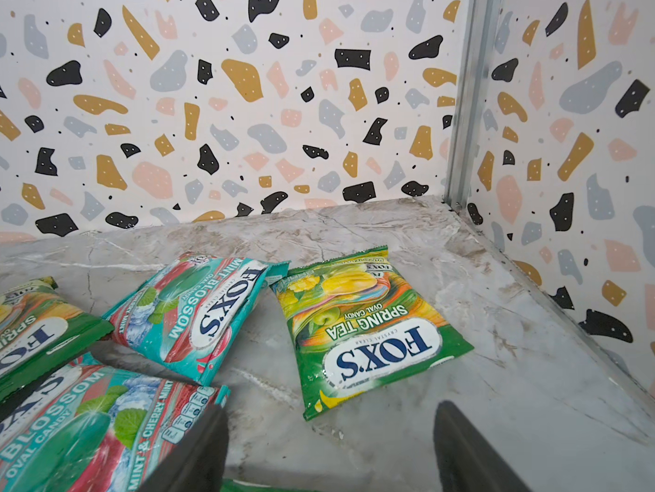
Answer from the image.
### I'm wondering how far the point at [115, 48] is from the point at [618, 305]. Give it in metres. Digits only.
0.642

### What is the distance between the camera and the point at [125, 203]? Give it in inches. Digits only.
20.0

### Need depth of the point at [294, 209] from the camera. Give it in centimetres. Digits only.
54.5

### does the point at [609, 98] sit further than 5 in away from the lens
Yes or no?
Yes

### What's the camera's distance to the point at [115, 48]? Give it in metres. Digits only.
0.409

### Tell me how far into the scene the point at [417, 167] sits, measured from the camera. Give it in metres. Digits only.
0.533

